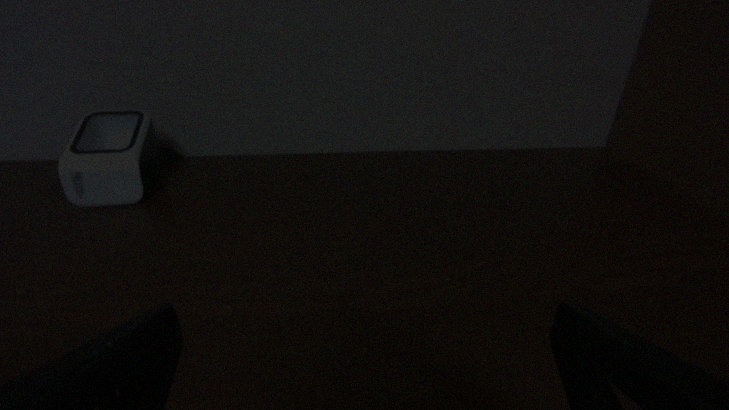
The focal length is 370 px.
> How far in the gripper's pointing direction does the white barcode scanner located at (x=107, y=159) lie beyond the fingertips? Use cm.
Approx. 32.6 cm
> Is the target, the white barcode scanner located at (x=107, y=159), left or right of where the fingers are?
Left
